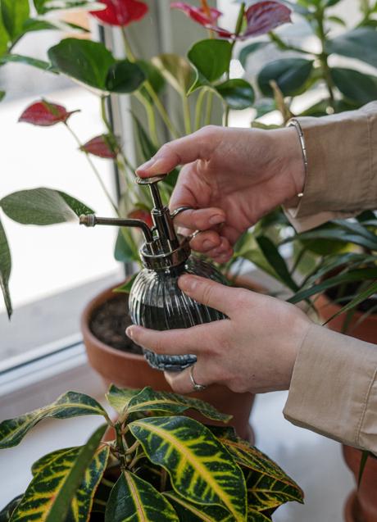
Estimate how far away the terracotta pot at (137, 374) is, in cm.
79.3
